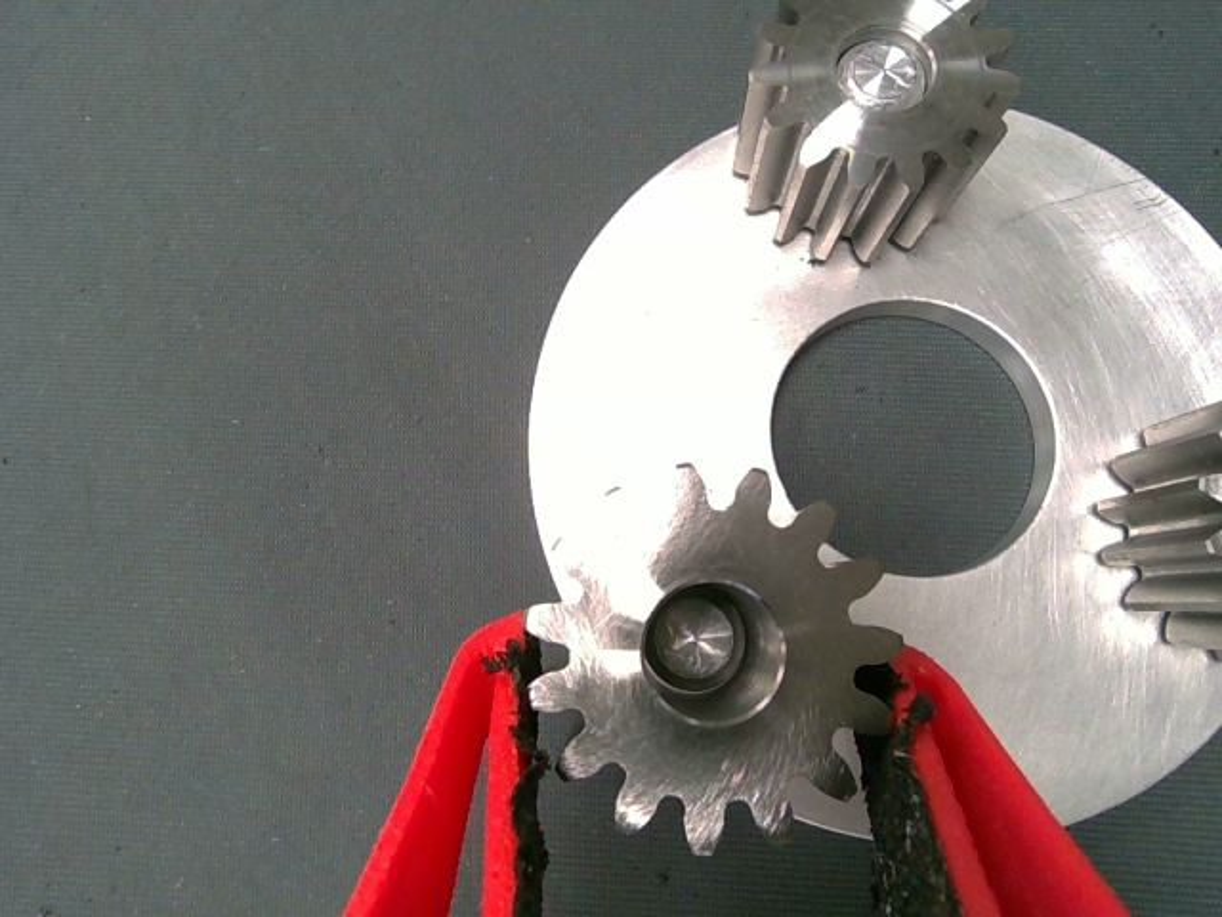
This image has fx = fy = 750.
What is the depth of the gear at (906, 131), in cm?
11.6
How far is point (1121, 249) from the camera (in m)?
0.132
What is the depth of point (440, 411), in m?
0.139
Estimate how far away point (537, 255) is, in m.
0.144
